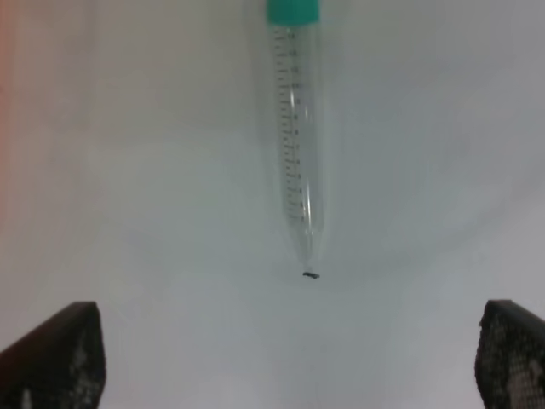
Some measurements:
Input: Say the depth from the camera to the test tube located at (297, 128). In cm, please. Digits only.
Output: 23.6
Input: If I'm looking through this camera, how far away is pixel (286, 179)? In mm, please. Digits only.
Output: 241
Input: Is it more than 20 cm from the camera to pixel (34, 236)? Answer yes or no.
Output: Yes.
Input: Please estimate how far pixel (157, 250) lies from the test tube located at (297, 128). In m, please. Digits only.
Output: 0.091
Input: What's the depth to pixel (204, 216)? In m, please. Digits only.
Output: 0.248
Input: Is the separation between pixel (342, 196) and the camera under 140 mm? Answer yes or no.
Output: No.
